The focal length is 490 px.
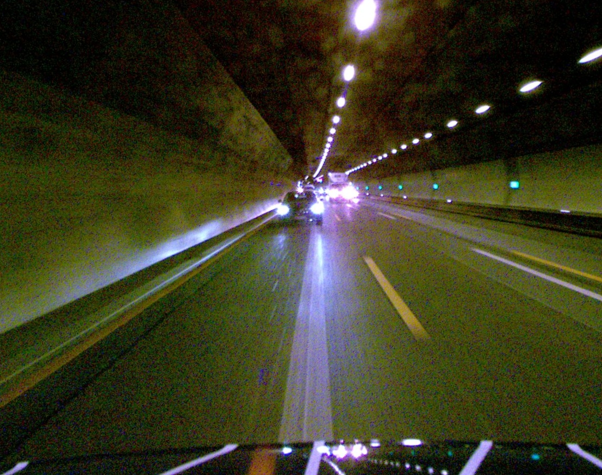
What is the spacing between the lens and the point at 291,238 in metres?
16.8

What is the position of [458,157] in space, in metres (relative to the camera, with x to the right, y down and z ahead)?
(12.95, -6.62, 39.65)

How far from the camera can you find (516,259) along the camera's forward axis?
409 inches

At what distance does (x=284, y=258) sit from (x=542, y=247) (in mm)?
6395

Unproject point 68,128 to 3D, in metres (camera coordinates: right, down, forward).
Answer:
(-3.42, -1.62, 7.34)

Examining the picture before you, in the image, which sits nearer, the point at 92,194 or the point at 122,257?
the point at 92,194

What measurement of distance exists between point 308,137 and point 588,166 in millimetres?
17685

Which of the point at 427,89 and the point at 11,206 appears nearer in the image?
the point at 11,206

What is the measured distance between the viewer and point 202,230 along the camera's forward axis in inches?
591

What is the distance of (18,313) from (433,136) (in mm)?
32215

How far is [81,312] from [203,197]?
9.49 metres

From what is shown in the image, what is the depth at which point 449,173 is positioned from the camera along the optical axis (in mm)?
44031

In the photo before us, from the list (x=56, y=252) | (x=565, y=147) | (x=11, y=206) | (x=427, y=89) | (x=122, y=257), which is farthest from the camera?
(x=565, y=147)

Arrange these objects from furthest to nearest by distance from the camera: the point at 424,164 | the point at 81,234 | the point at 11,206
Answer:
1. the point at 424,164
2. the point at 81,234
3. the point at 11,206

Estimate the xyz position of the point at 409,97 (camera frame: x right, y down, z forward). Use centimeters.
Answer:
(445, -574, 1957)

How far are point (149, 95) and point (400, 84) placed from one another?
1019cm

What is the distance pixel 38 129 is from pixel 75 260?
1.95m

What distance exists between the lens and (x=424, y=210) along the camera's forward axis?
29.8 metres

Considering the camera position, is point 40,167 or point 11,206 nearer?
point 11,206

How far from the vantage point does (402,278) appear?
8915 millimetres

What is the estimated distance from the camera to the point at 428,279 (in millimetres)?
8781

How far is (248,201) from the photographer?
25504 mm

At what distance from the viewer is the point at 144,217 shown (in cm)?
1062
